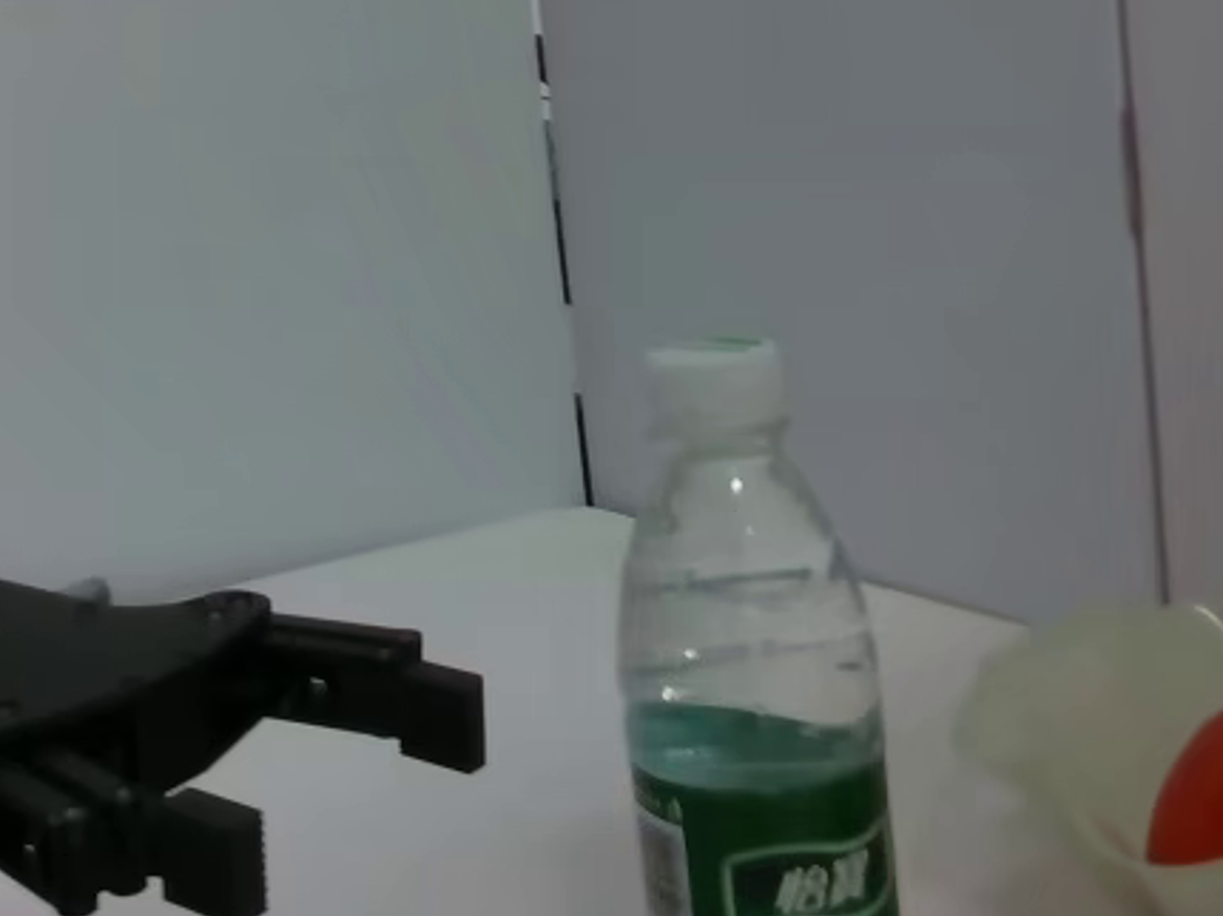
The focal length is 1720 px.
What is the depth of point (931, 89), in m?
0.712
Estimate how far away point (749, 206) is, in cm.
82.6
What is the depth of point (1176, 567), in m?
0.639
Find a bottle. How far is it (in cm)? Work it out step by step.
Location: (749, 661)
Endpoints: (622, 658), (871, 635)
Size in the image = √((871 - 622)² + (658 - 635)²) = 250 px
Real size ≈ 5.7 cm
Distance from the camera = focal length × real size / size in the image = 1720 × 5.7 / 250 = 39.2 cm
